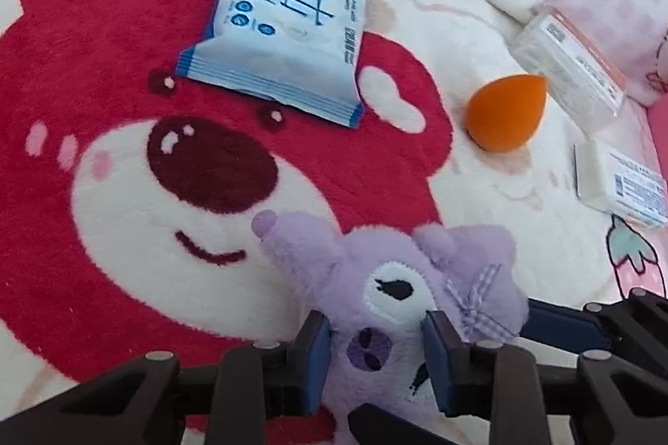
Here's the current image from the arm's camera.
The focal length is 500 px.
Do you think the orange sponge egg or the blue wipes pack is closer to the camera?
the blue wipes pack
